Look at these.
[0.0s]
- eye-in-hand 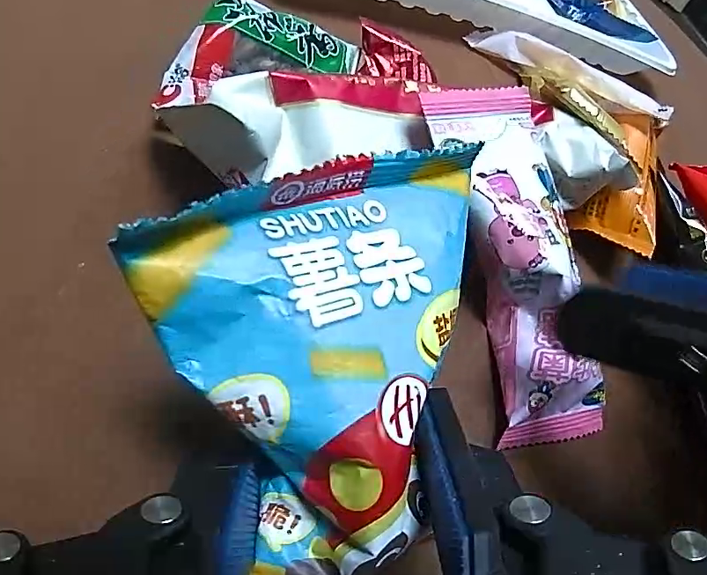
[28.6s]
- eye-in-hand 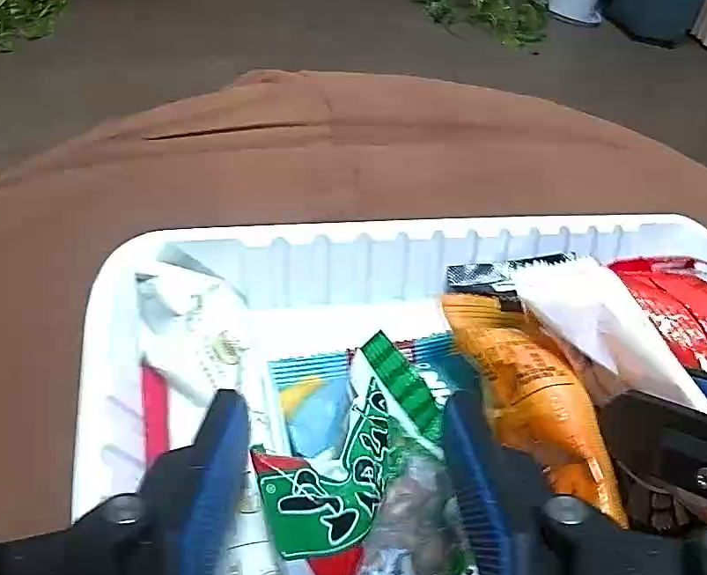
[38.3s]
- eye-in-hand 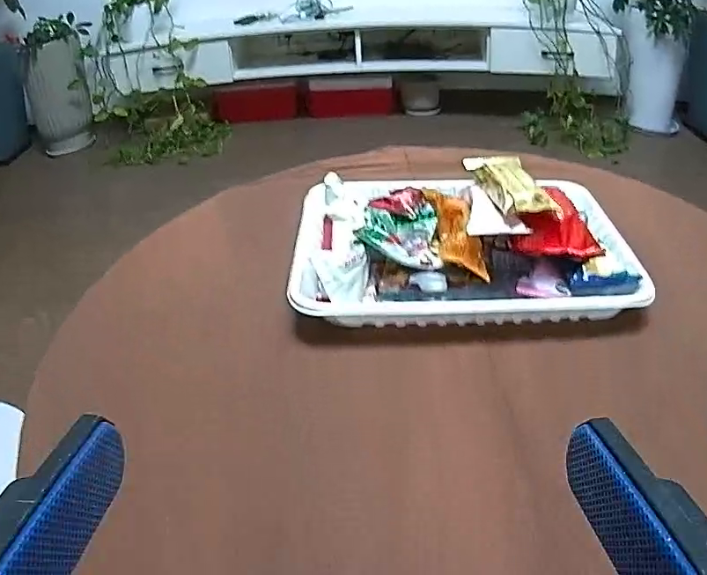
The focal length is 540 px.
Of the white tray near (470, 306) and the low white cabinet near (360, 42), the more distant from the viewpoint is the low white cabinet.
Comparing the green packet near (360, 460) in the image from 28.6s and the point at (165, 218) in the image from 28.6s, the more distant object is the point at (165, 218) in the image from 28.6s.
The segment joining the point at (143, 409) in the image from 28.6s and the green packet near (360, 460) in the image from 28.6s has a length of 2.3 inches.
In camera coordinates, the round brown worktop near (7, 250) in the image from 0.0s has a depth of 6.1 inches.
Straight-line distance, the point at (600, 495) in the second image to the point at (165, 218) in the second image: 6.8 inches.
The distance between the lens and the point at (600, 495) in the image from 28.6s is 4.1 inches.
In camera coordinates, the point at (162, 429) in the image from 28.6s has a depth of 5.4 inches.
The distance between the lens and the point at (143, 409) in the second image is 5.4 inches.
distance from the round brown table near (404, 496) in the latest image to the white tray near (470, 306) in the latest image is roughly 6.2 inches
